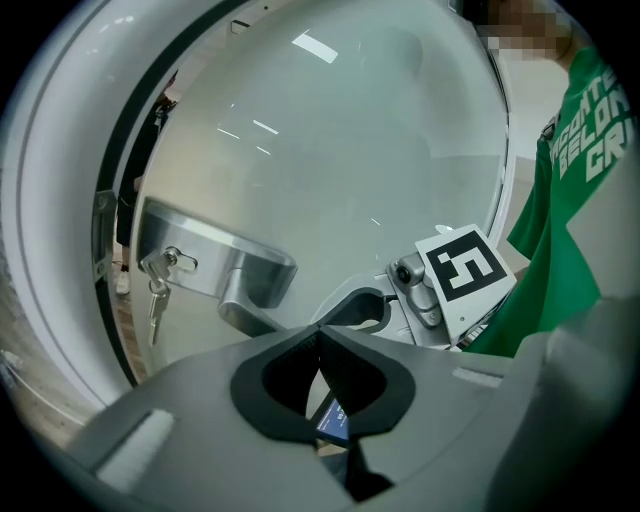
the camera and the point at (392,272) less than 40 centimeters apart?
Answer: yes
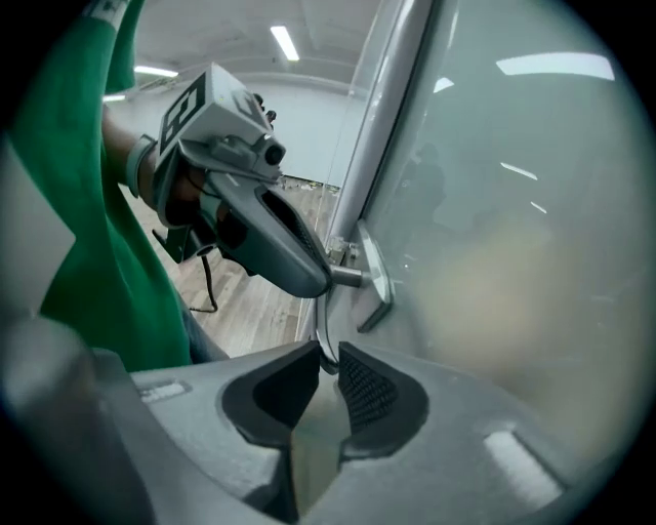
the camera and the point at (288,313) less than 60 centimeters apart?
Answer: no
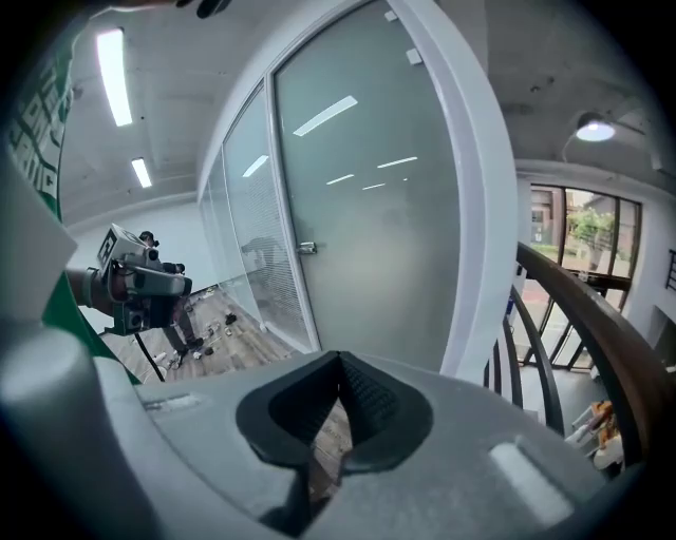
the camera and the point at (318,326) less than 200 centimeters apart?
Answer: yes
